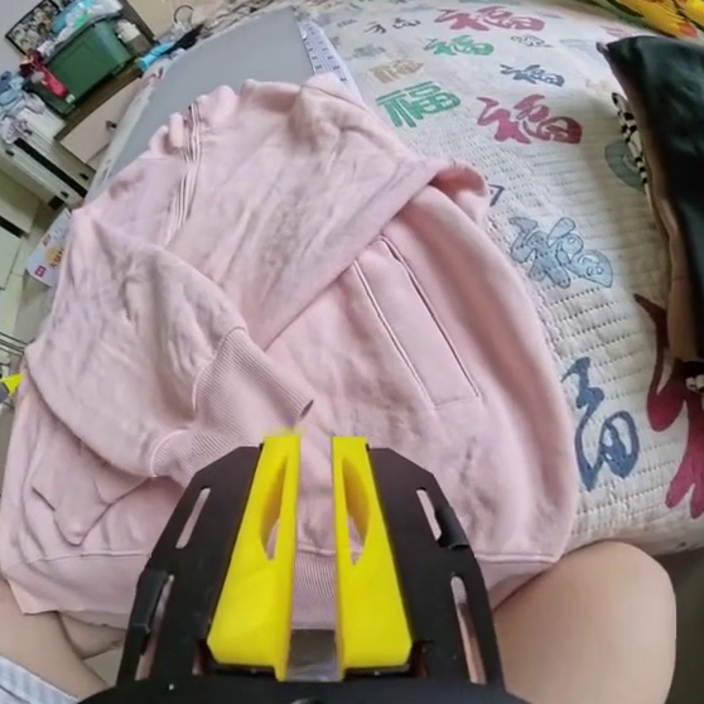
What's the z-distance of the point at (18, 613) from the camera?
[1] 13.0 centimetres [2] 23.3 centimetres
2
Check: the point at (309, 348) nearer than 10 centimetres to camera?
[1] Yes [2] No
2
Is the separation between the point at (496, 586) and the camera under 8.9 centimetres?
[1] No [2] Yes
1
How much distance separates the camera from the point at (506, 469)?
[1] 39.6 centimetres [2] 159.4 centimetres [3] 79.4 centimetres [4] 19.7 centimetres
4
